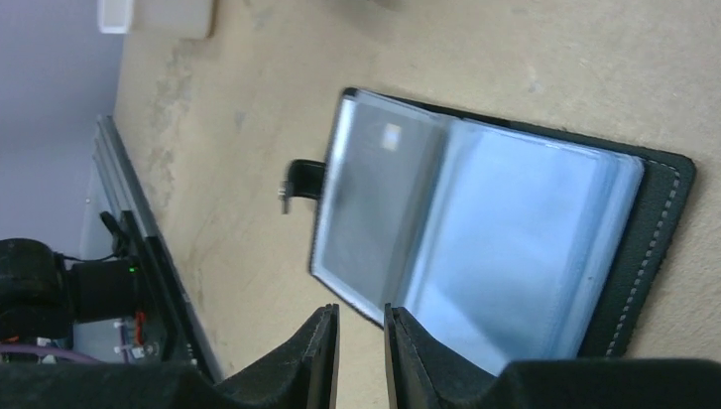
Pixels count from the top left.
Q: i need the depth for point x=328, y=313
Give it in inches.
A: 5.0 inches
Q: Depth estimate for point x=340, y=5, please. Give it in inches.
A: 9.0 inches
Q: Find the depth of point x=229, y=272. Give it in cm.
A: 33.1 centimeters
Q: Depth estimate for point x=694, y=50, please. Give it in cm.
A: 11.6 centimeters
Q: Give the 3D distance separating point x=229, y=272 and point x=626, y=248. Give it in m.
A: 0.277 meters
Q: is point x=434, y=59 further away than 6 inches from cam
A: yes
